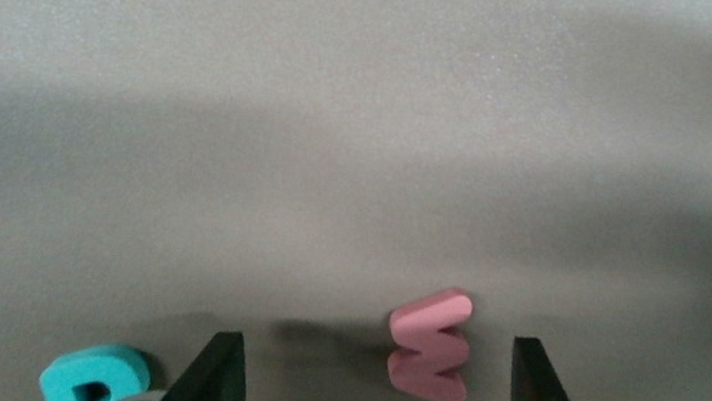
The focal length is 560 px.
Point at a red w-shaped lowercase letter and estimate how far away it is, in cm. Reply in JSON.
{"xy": [433, 347], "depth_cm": 16.7}
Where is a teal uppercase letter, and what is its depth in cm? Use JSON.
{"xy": [90, 387], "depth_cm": 15.7}
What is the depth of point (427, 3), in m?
0.161
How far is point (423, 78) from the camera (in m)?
0.164
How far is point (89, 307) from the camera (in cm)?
15.8
